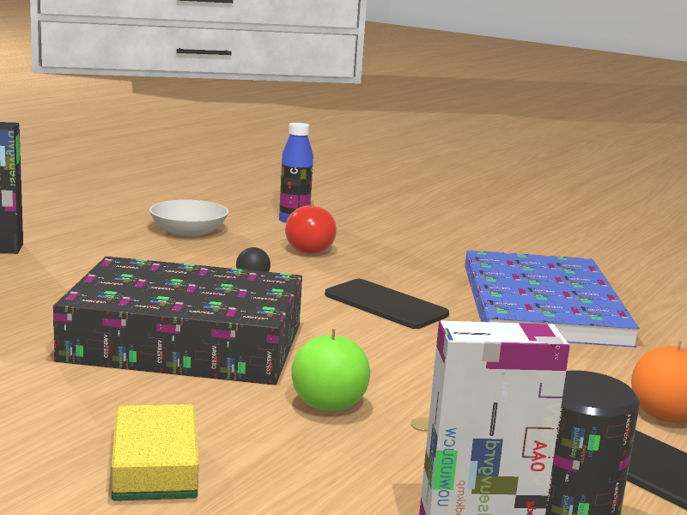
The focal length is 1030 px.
### Looking at this photo, what's the depth of the book near (x=550, y=296) in m? Just the number.
1.23

### Guess how far pixel (x=63, y=333) is from the lens. Measure in m. Just the number.
1.00

### In this picture, how far from the camera is the phone near (x=387, y=303) in m? Just the number.
1.21

### Determine the distance from the phone near (x=387, y=303) to pixel (x=268, y=277). Measure in m. Just the number.
0.17

### Is pixel (x=126, y=110) located more distant from the camera compared to the box near (x=179, y=319)?
Yes.

